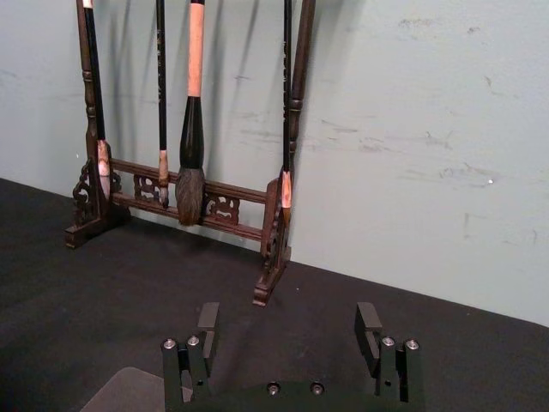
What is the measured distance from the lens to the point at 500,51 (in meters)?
0.29

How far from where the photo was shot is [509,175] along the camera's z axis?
321 millimetres

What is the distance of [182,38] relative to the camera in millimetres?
393

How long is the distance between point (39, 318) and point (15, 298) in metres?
0.04

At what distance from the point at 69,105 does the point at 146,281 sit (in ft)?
1.01

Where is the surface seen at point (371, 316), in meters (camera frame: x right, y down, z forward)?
(0.045, 0.050, 0.152)

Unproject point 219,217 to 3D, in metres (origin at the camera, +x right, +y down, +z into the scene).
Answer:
(-0.061, 0.013, 0.390)

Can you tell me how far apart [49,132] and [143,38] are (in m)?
0.24

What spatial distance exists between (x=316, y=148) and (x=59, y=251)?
1.084 ft

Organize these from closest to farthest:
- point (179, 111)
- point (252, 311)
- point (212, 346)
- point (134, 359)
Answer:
1. point (212, 346)
2. point (134, 359)
3. point (252, 311)
4. point (179, 111)

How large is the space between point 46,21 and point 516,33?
557mm

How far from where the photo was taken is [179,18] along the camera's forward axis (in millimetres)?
386

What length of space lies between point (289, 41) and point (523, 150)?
23.7 cm

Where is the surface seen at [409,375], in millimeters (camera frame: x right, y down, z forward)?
(51, 62, 124)

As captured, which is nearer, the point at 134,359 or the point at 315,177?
the point at 134,359

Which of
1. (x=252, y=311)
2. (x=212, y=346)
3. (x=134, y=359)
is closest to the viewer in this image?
(x=212, y=346)

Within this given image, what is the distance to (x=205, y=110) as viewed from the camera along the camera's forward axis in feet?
1.35

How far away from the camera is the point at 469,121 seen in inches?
12.52

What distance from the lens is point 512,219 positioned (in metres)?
0.33

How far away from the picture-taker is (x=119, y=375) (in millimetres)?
262

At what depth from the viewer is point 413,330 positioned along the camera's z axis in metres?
0.34

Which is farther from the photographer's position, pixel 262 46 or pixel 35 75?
pixel 35 75

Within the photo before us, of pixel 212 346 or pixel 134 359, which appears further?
pixel 134 359
